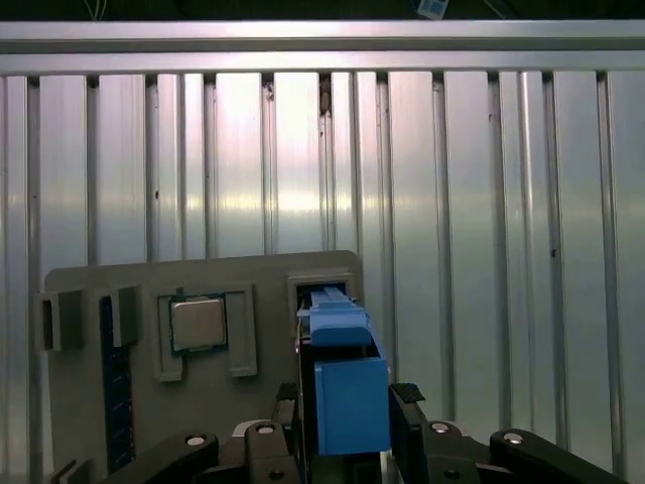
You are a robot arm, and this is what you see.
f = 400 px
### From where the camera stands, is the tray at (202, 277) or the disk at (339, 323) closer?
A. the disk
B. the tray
A

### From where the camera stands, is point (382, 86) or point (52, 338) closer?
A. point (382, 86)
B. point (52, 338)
B

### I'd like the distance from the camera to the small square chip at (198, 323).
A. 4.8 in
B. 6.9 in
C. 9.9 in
C

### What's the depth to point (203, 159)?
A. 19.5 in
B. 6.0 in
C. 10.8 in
C

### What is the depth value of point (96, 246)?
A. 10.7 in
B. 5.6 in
A

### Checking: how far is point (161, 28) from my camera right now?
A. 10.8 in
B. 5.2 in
A

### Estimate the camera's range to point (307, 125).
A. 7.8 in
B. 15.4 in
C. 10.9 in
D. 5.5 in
C

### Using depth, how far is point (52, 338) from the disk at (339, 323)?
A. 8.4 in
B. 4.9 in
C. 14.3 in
A

